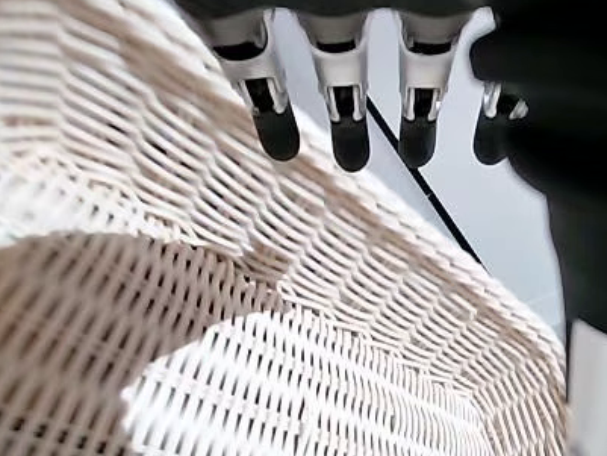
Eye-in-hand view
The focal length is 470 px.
depth of the surface at (162, 446) (centimeters)	16
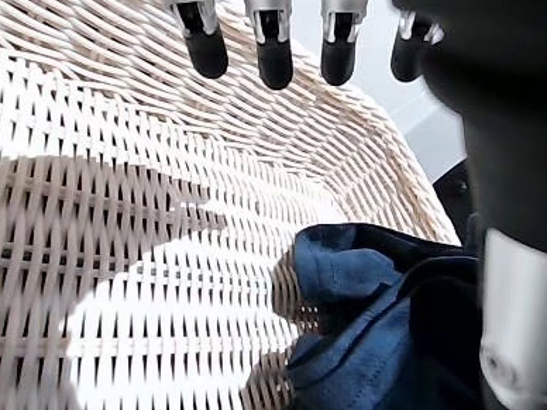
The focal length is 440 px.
depth of the surface at (24, 358) (centimeters)	14
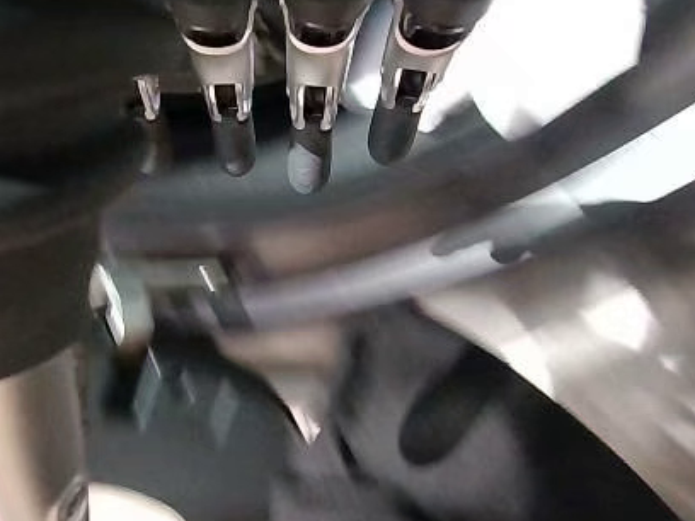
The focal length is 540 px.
depth of the surface at (24, 424) (centimeters)	7
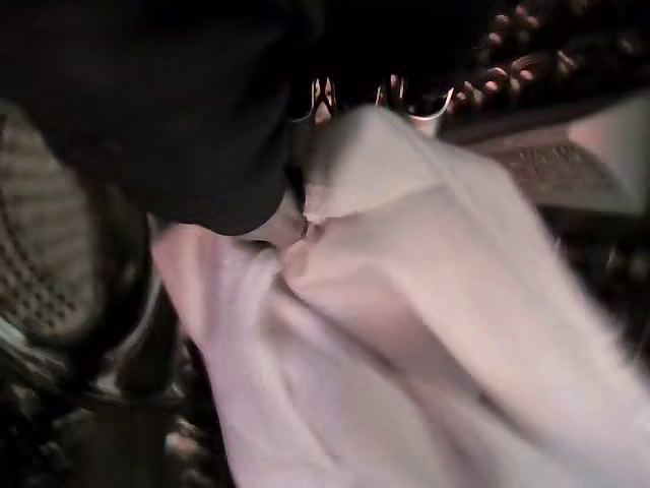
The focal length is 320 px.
depth of the surface at (463, 59) (centimeters)	8
